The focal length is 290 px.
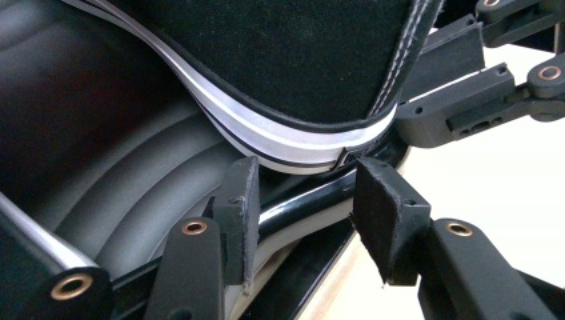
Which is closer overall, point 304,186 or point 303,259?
point 304,186

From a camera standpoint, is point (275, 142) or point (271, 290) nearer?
point (275, 142)

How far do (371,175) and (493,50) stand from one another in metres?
0.37

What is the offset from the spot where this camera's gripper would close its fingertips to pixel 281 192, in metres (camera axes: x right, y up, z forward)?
(-0.010, -0.007, 0.015)

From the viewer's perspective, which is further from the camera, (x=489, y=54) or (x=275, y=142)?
(x=489, y=54)

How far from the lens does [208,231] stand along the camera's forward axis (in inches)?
2.61

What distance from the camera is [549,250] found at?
20.4 centimetres

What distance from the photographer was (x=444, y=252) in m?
0.06

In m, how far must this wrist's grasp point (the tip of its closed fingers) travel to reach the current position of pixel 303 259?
0.12

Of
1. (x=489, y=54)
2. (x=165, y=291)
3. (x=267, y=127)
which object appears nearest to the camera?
(x=165, y=291)

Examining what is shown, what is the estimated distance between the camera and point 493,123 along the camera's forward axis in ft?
0.35

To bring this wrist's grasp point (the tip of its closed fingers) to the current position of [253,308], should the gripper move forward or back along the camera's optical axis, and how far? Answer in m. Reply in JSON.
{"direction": "forward", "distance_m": 0.080}

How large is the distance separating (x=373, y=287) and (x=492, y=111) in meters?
0.15

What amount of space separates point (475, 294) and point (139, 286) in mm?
65

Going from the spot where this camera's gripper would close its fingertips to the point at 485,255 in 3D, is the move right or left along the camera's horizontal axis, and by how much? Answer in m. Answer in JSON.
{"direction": "right", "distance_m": 0.032}

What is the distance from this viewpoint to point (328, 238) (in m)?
0.22

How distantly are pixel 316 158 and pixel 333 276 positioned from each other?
123mm

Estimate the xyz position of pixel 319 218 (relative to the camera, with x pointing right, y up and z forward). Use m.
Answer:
(0.016, -0.026, 0.131)

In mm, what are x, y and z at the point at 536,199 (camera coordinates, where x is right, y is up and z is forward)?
(202, -31, 228)

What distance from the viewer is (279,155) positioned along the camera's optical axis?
5.16 inches

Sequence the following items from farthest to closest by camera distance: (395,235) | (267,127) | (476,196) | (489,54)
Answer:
(489,54) → (476,196) → (267,127) → (395,235)

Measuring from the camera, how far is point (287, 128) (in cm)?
12.3

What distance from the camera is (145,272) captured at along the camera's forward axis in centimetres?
6.3

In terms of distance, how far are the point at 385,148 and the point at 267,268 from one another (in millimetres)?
125

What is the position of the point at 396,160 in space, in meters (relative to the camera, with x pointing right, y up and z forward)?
(0.056, 0.000, 0.142)

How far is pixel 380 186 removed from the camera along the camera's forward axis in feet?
0.26

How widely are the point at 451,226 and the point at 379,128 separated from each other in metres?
0.07
